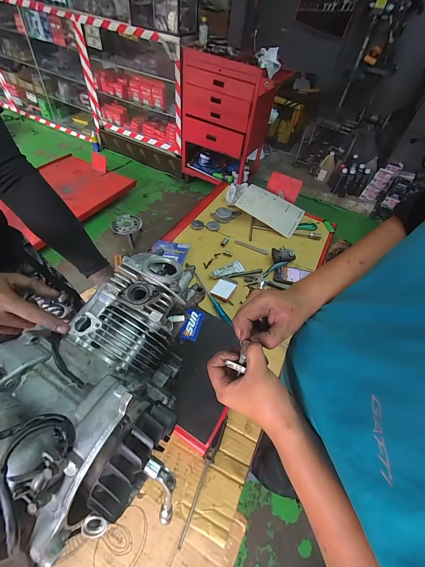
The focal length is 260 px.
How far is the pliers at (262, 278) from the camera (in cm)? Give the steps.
Edges: (246, 283), (287, 265)
Actual size across the line of sight ≈ 15.8 cm
Apparent size = √((287 - 246)² + (283 - 265)²) = 45 px
Depth = focal length × actual size / apparent size = 260 × 15.8 / 45 = 91.3 cm
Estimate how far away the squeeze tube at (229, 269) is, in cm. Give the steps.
Edges: (210, 277), (242, 264)
Actual size across the line of sight ≈ 11.9 cm
Apparent size = √((242 - 210)² + (277 - 264)²) = 35 px
Depth = focal length × actual size / apparent size = 260 × 11.9 / 35 = 88.4 cm
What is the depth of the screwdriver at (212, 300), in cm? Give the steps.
Edges: (194, 274), (231, 326)
Actual size across the line of sight ≈ 20.4 cm
Apparent size = √((231 - 194)² + (326 - 274)²) = 64 px
Depth = focal length × actual size / apparent size = 260 × 20.4 / 64 = 82.9 cm
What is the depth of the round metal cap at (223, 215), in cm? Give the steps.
Edges: (218, 222), (238, 210)
Actual size across the line of sight ≈ 10.0 cm
Apparent size = √((238 - 218)² + (222 - 210)²) = 23 px
Depth = focal length × actual size / apparent size = 260 × 10.0 / 23 = 113.0 cm
